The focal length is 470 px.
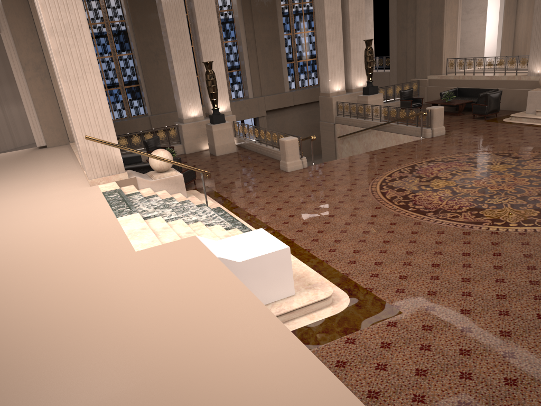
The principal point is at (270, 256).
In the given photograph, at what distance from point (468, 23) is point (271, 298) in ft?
77.7

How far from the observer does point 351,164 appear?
474 inches

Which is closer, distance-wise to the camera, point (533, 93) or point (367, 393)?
point (367, 393)

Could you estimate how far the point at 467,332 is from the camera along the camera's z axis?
16.5 feet

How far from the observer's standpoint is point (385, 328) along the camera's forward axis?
17.3 ft

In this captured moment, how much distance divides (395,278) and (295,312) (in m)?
1.56

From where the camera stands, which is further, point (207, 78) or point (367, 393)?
point (207, 78)

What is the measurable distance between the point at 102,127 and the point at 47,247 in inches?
138

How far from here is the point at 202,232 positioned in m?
7.09

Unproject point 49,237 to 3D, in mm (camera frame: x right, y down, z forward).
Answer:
(-3102, -272, 6547)

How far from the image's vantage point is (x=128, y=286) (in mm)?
4803

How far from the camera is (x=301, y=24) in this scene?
78.3 ft

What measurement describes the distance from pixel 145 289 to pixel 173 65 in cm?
1239

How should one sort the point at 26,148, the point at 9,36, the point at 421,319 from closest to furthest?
the point at 421,319
the point at 9,36
the point at 26,148

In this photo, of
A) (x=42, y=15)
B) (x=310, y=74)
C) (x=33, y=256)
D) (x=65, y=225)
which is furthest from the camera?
(x=310, y=74)

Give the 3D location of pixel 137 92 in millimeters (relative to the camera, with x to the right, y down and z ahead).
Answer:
(-6172, -7599, 21621)

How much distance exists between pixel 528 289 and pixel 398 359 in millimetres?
2136

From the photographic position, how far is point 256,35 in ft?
73.6

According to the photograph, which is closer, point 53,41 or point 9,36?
point 53,41

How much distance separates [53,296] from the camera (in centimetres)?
481

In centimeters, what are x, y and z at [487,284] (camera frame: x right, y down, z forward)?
(274, 35, 587)

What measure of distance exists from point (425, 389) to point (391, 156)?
9.05m

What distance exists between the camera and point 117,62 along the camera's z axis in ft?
68.3
